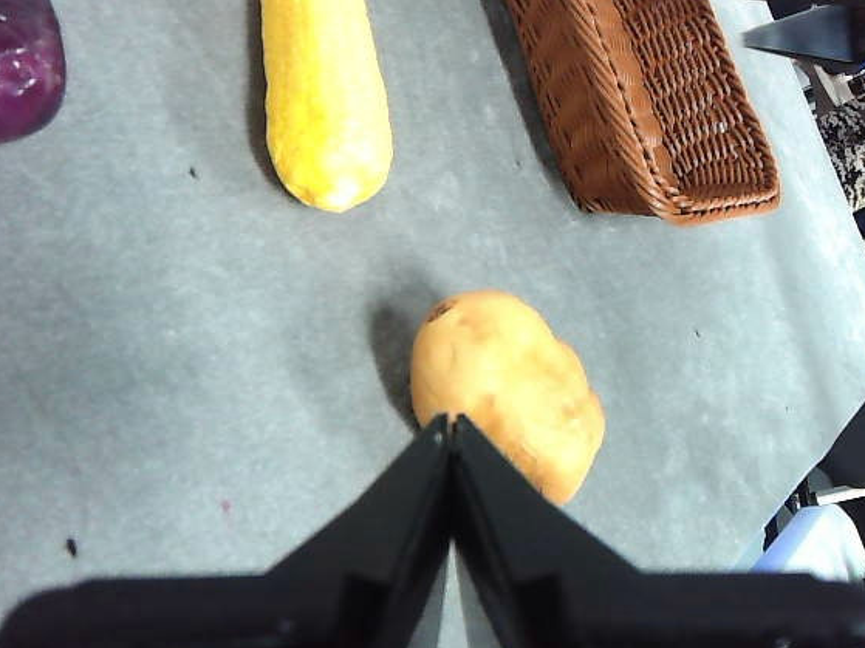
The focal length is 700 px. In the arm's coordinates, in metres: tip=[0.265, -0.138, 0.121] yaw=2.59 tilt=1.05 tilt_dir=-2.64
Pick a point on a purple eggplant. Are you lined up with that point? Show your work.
Purple eggplant: at (2, 47)
Where the gripper would land if lowered vertically: (202, 524)
Offset right in the image ≈ -0.087 m
Offset up in the image ≈ 0.097 m
Image right, in the arm's axes = (cos(yaw), sin(yaw)) = (cos(2.59), sin(2.59)) = (-0.852, 0.524)
Image up, in the arm's axes = (-sin(yaw), cos(yaw)) = (-0.524, -0.852)
Move = offset right · image right + offset up · image up = -0.087 · (-0.852, 0.524) + 0.097 · (-0.524, -0.852) = (0.023, -0.128) m
New position = tip + move = (0.265, -0.138) + (0.023, -0.128) = (0.288, -0.266) m
Distance to move = √(0.023² + (-0.128)²) = 0.130 m
Lined up (within 0.02 m)? 0.130 ≥ 0.02, so no
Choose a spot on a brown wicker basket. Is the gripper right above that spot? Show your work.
Brown wicker basket: at (642, 141)
Where the gripper would land if lowered vertically: (202, 524)
Offset right in the image ≈ 0.149 m
Offset up in the image ≈ 0.179 m
Image right, in the arm's axes = (cos(yaw), sin(yaw)) = (cos(2.59), sin(2.59)) = (-0.852, 0.524)
Image up, in the arm's axes = (-sin(yaw), cos(yaw)) = (-0.524, -0.852)
Move = offset right · image right + offset up · image up = 0.149 · (-0.852, 0.524) + 0.179 · (-0.524, -0.852) = (-0.221, -0.074) m
New position = tip + move = (0.265, -0.138) + (-0.221, -0.074) = (0.044, -0.212) m
Distance to move = √((-0.221)² + (-0.074)²) = 0.233 m
Lined up (within 0.02 m)? 0.233 ≥ 0.02, so no
